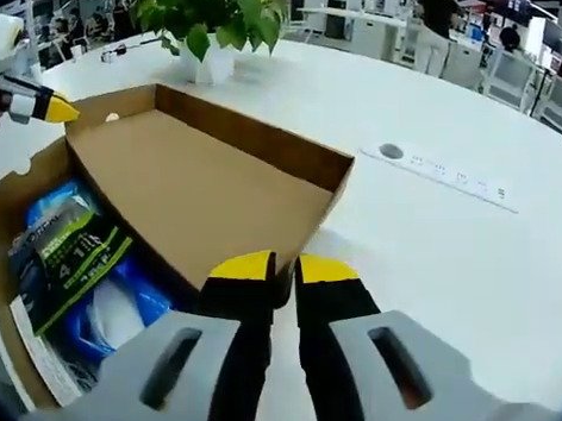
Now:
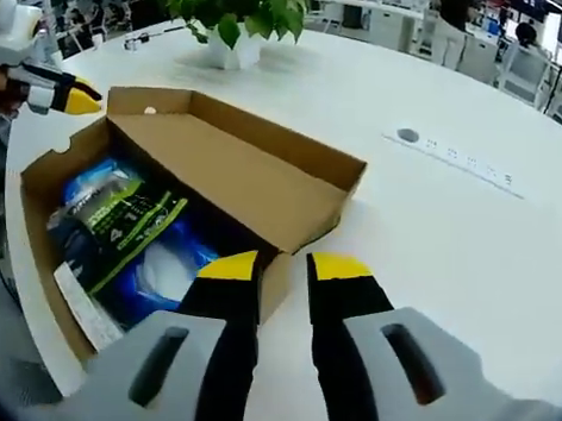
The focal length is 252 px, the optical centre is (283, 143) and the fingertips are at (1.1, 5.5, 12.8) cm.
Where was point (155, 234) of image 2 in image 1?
[99, 275]
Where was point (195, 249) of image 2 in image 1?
[140, 291]
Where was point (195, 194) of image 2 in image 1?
[137, 233]
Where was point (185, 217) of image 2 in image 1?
[128, 258]
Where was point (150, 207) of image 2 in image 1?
[97, 244]
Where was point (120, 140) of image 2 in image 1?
[78, 163]
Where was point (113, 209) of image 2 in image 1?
[65, 242]
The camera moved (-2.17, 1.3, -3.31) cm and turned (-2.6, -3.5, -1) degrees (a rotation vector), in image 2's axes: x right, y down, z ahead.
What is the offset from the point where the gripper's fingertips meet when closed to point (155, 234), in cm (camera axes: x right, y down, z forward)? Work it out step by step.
In image 1: (99, 275)
Lens distortion: too large to triangulate
Depth by eye ≈ 16.5 cm
Right of the camera ≈ -9.8 cm
Down from the camera ≈ 7.0 cm
From the fingertips = (right, down, depth) − fingertips = (-9.8, 7.0, 16.5) − (1.1, 5.5, 12.8) = (-10.9, 1.5, 3.7) cm
Between the fingers? no
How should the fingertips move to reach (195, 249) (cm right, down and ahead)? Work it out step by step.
In image 1: (140, 291)
Lens distortion: too large to triangulate
Depth by eye ≈ 17.1 cm
Right of the camera ≈ -6.7 cm
Down from the camera ≈ 8.1 cm
From the fingertips = (right, down, depth) − fingertips = (-6.7, 8.1, 17.1) − (1.1, 5.5, 12.8) = (-7.8, 2.6, 4.3) cm
Between the fingers? no
